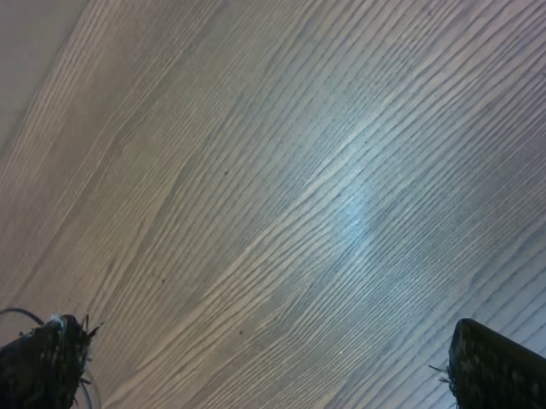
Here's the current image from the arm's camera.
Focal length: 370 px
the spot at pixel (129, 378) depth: 46 centimetres.
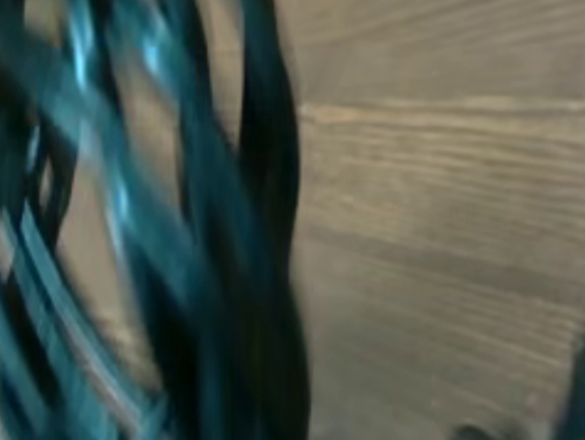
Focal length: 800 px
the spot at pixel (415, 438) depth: 34 centimetres.
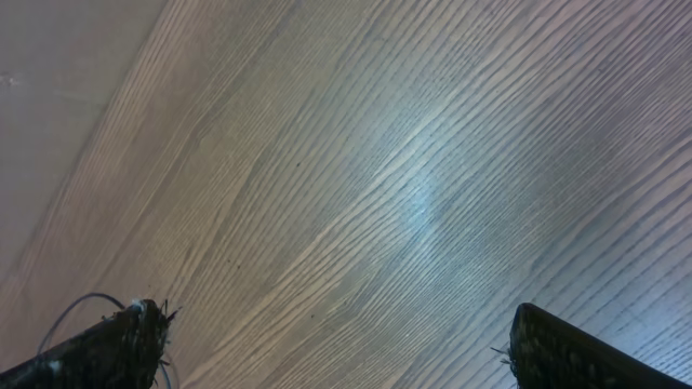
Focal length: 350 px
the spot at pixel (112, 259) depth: 52 centimetres.
